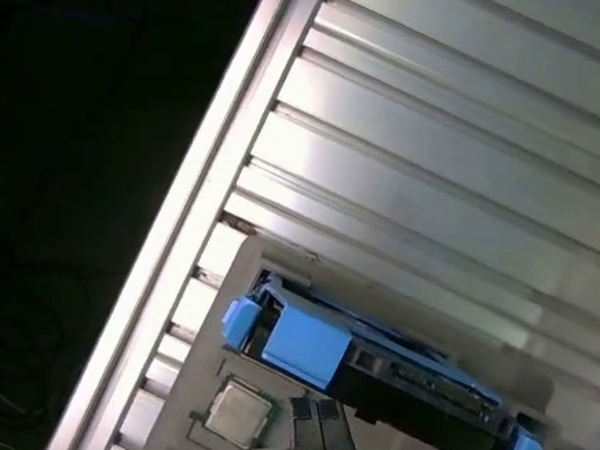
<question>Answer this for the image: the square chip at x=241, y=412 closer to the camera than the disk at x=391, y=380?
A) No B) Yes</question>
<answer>A</answer>
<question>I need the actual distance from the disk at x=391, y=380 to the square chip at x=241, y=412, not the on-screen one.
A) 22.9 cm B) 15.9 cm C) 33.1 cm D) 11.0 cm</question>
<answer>B</answer>
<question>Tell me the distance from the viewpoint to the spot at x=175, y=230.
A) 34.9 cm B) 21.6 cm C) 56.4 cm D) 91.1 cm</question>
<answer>A</answer>
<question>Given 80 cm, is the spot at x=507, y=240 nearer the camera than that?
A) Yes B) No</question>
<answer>A</answer>
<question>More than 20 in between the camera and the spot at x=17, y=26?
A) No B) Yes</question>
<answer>B</answer>
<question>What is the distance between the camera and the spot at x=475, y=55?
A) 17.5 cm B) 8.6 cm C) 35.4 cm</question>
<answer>C</answer>
